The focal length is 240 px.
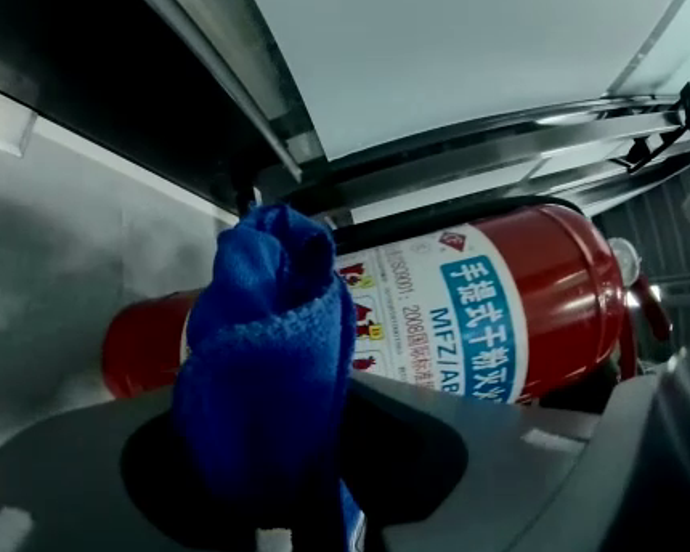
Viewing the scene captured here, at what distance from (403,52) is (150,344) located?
1.204ft

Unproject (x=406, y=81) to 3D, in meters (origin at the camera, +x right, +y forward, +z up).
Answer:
(0.086, 0.243, 0.229)

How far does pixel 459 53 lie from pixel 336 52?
0.15 meters

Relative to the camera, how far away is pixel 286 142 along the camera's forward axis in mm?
307

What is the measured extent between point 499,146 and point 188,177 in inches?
18.25

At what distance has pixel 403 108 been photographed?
0.957ft

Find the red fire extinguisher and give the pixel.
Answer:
(531, 296)

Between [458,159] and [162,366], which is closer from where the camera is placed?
[162,366]

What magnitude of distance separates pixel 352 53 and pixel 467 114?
236mm

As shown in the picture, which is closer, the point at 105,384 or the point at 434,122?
the point at 105,384

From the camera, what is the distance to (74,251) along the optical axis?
0.13 metres

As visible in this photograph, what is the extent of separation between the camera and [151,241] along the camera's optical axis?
0.23 meters

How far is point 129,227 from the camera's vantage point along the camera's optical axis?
199mm

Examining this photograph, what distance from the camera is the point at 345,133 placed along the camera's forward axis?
0.32 metres

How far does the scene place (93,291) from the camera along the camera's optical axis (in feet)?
0.49

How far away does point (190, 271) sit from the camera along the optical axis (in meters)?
0.30

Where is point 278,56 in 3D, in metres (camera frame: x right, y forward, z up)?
(-0.053, 0.172, 0.210)

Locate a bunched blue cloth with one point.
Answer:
[265, 342]

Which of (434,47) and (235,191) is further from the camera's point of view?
(235,191)
